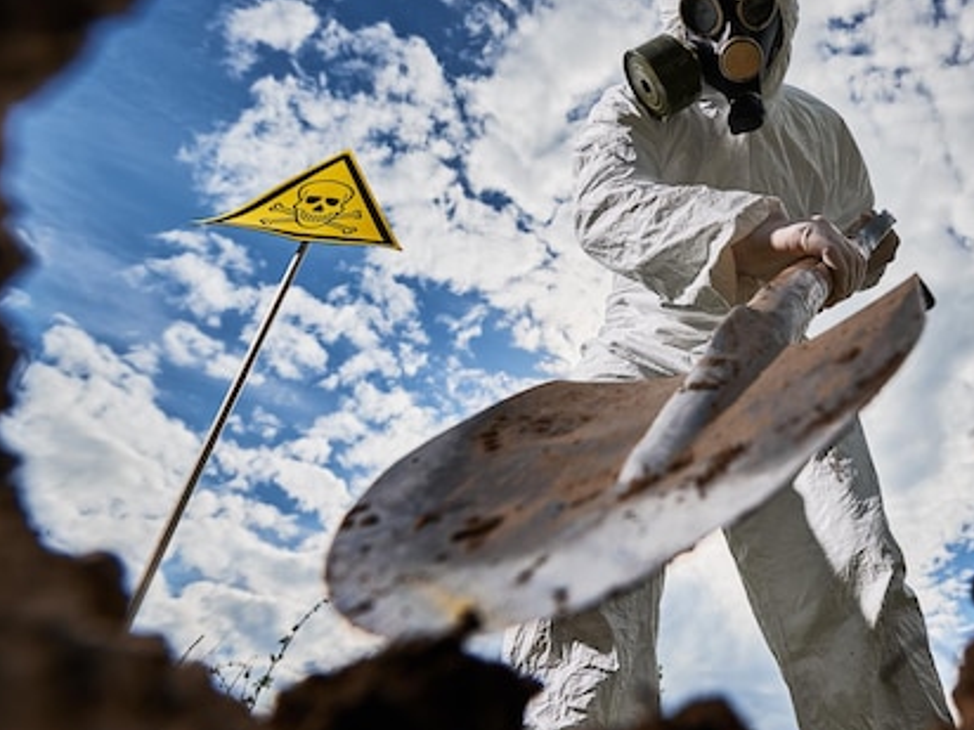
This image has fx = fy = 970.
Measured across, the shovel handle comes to 4.2 centimetres.
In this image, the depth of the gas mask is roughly 122.5 centimetres.
